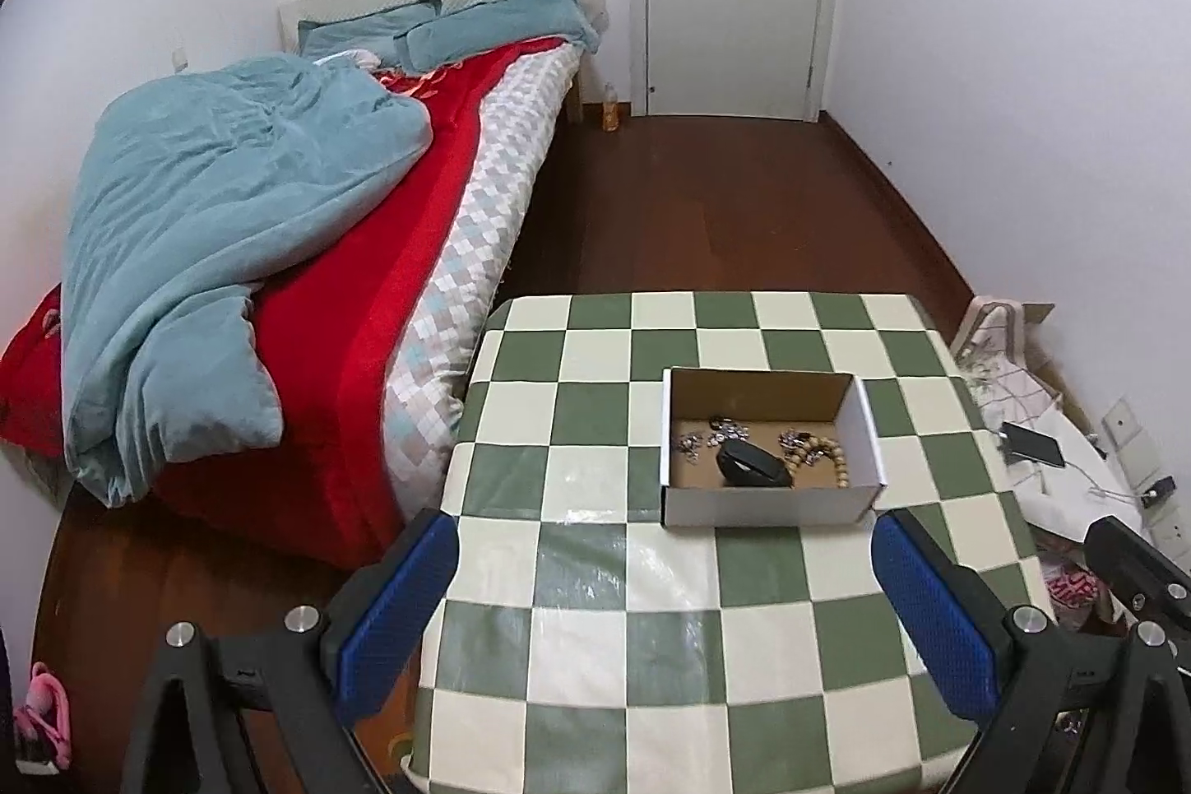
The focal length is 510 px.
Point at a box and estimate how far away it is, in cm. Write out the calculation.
Location: (774, 401)
Edges: (773, 371), (773, 526)
Span in pixels = 526 − 371 = 155 px
Actual span ≈ 14.0 cm
Distance from the camera = focal length × actual span / span in pixels = 510 × 14.0 / 155 = 46.1 cm
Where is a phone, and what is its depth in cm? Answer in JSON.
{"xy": [1026, 443], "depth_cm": 74.9}
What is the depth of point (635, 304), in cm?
61.6
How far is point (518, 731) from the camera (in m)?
0.293
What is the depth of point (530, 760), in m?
0.278
